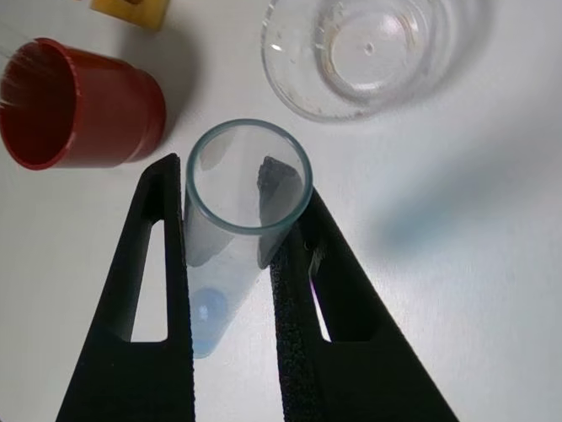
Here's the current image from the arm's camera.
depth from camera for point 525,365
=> 0.290 metres
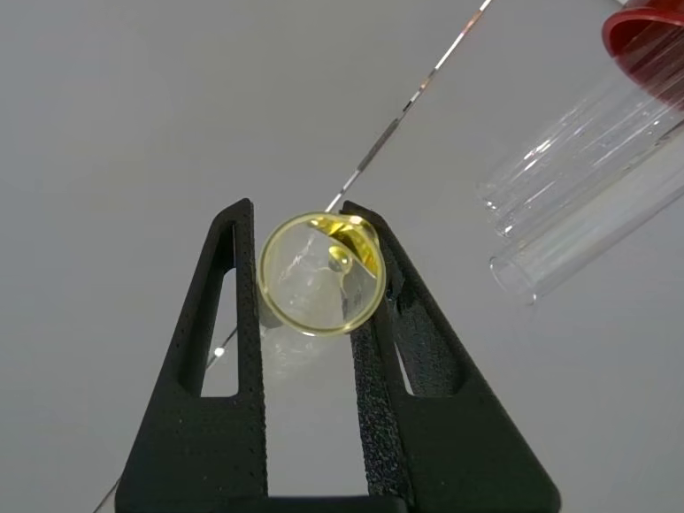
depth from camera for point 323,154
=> 0.440 metres
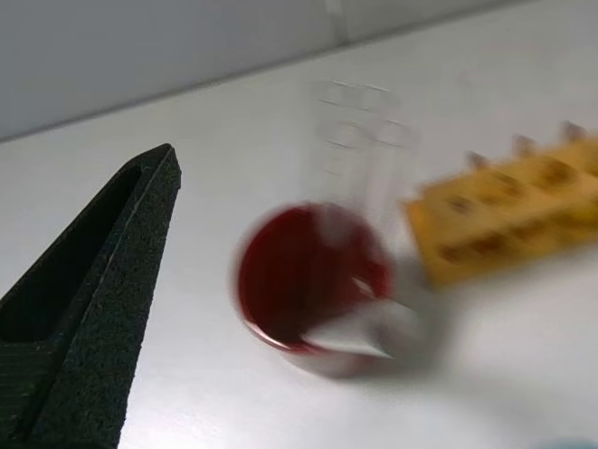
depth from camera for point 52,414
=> 0.075 metres
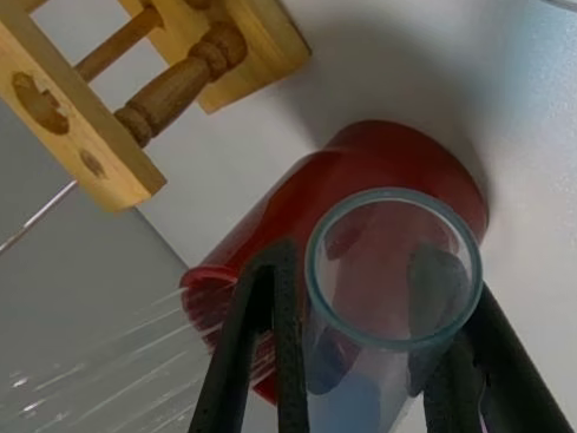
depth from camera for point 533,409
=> 0.091 metres
